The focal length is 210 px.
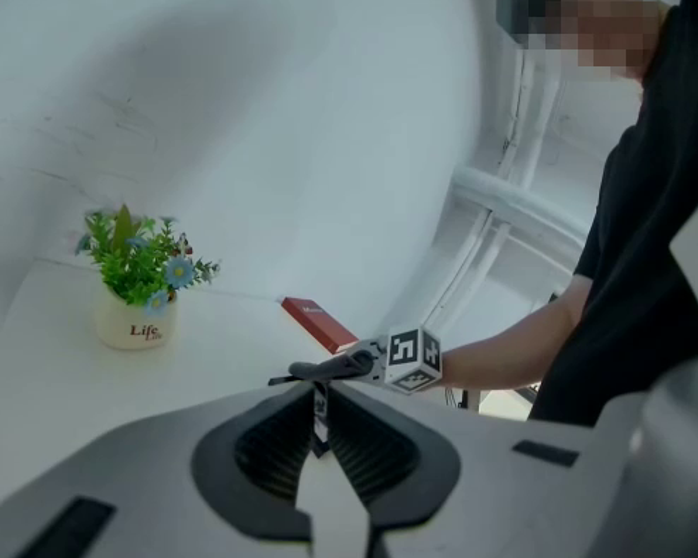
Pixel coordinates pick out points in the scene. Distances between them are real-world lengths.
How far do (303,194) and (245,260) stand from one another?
24.7cm

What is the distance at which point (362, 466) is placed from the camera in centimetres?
7.7

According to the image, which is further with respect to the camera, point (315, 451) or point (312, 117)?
point (312, 117)

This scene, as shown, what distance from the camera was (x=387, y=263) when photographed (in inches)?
52.35

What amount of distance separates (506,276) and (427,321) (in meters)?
0.797

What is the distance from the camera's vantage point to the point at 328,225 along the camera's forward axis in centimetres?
72.1

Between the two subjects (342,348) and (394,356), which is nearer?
(394,356)

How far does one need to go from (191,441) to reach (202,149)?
46.4cm

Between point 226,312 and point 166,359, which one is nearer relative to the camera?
point 166,359

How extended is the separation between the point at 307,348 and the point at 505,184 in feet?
5.510

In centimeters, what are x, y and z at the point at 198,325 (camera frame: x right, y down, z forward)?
(-28.6, 9.1, 34.4)

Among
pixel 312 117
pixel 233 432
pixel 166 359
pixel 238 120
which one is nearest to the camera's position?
pixel 233 432

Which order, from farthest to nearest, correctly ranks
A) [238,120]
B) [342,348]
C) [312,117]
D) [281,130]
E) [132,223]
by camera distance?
[342,348] > [312,117] > [281,130] > [238,120] > [132,223]

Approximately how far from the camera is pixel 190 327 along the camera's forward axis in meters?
0.324

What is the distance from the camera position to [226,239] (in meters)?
0.455

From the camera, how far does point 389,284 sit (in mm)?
1561

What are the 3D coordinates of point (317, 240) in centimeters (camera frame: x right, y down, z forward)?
(-10.7, -13.1, 71.6)

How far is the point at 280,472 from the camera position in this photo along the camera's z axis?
0.230 ft

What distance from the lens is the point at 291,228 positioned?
600 mm

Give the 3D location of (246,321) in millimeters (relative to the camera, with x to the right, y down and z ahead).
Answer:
(-243, 103, 468)

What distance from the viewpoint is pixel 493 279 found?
1.695 m

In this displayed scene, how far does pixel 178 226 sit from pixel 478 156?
7.645 ft

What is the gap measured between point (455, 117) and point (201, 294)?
1.587m
